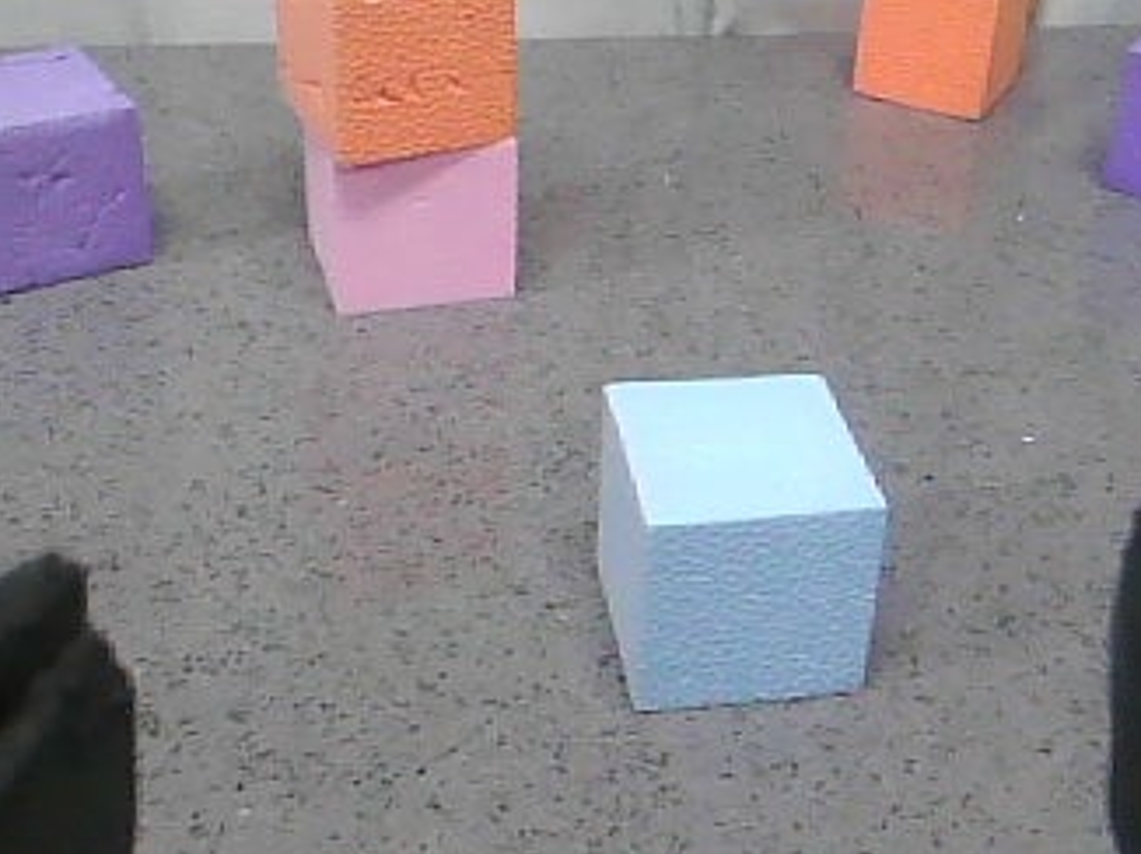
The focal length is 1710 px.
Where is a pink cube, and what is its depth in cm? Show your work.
Location: (414, 232)
Edges: (309, 224), (516, 224)
Apparent size = 516 - 309 = 207 px
Actual size ≈ 6.9 cm
Depth = focal length * actual size / apparent size = 1710 * 6.9 / 207 = 57.0 cm
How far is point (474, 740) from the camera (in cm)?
41.2
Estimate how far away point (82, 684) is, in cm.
9.8
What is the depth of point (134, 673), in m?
0.425
